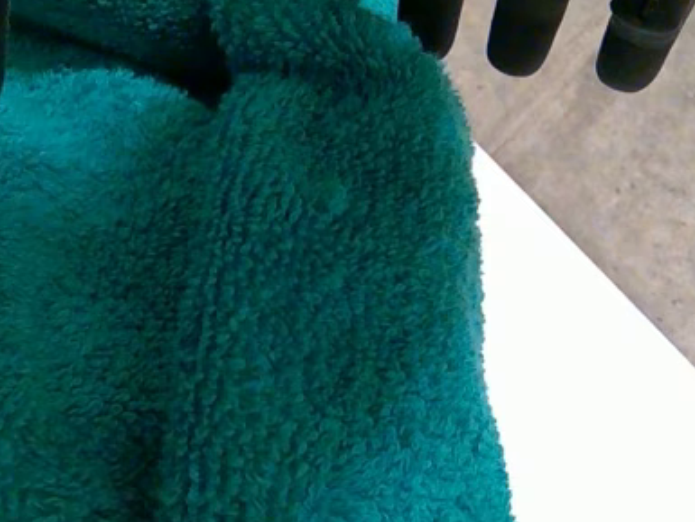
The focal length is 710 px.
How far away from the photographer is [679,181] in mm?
602

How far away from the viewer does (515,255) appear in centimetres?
48.0

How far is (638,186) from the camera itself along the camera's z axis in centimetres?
61.8

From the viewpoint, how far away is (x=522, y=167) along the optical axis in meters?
0.669

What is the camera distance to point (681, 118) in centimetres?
59.9

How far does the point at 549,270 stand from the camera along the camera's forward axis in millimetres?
514

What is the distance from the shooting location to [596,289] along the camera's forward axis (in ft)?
1.841

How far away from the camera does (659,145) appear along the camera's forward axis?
60.8 centimetres

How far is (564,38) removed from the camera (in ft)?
2.117
